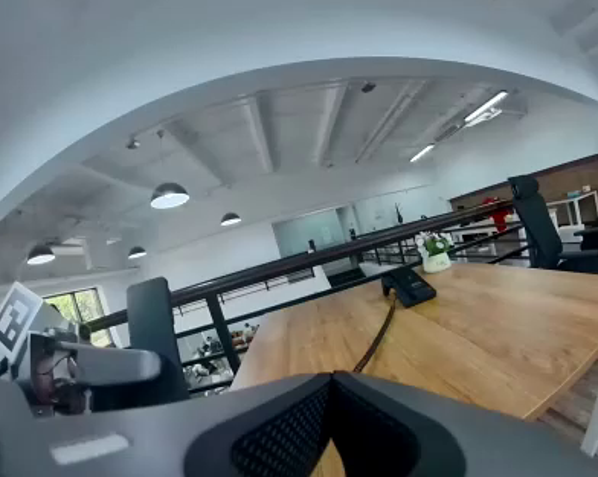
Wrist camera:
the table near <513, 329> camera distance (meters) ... 0.33
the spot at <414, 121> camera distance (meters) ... 4.85
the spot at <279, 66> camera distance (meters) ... 1.31
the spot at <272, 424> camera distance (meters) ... 0.06
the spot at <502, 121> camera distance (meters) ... 3.67
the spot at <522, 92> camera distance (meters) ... 2.95
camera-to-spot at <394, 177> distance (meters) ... 6.54
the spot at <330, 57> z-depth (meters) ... 1.31
